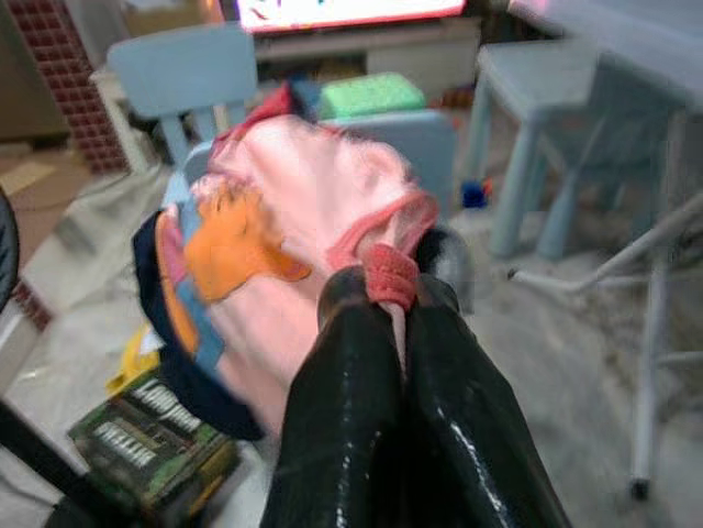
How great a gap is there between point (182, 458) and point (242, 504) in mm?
165

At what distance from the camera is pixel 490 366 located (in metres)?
0.065

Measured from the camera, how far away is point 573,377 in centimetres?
101.6

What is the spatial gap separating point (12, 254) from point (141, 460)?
0.515 m

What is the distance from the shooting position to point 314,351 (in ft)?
0.226

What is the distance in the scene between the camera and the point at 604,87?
0.947 m

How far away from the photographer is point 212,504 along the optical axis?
87.7cm

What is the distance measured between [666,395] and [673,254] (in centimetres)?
33.3

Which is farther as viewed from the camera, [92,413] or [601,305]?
[601,305]

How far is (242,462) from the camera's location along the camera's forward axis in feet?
3.058

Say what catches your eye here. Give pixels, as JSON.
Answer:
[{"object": "clothes", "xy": [297, 209]}]

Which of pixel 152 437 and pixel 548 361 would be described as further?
pixel 548 361

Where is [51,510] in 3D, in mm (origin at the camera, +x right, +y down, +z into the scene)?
(-563, 456, 829)

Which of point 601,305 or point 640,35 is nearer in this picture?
point 640,35

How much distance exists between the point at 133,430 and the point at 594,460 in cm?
89.9

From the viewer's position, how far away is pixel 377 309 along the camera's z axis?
7.3 centimetres

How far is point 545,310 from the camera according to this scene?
116.8 cm

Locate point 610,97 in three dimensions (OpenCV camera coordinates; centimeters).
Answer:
(55.9, -36.6, 96.6)
